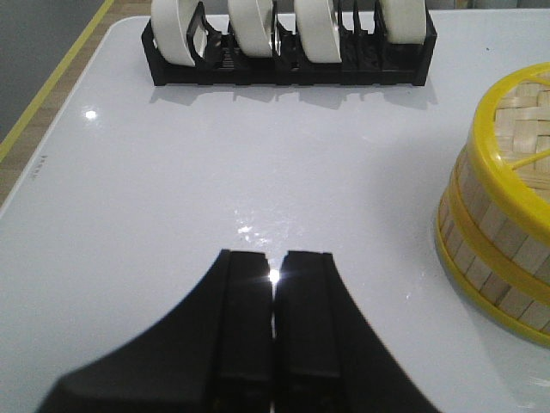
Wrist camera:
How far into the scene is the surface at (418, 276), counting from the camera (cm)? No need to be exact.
41

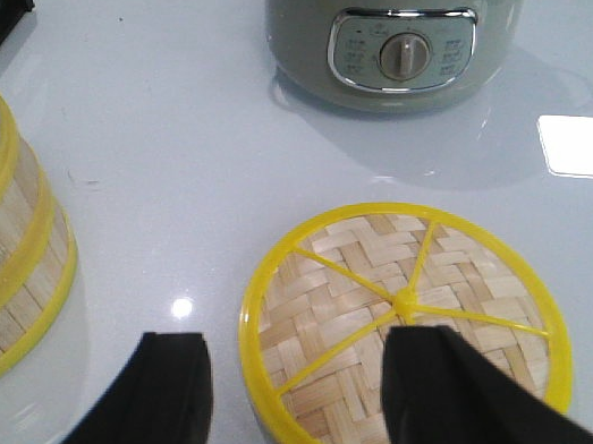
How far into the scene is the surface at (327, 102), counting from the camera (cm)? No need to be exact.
56

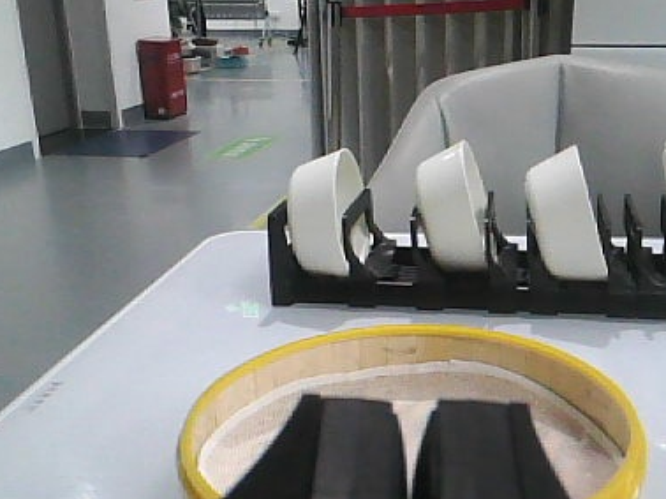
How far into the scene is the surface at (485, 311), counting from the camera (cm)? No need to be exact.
71

